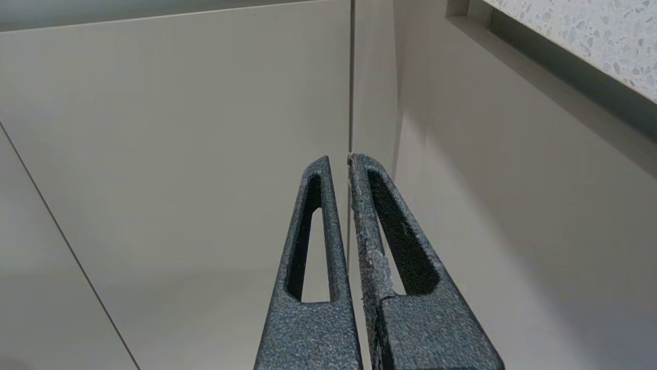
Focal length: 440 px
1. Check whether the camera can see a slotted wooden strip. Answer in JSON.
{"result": false}
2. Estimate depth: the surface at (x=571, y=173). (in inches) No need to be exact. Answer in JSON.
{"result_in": 9}
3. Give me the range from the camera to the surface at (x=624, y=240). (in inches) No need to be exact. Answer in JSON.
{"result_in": 8}
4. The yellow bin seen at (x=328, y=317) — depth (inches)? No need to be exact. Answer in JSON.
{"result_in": null}
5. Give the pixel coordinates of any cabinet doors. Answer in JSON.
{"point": [148, 173]}
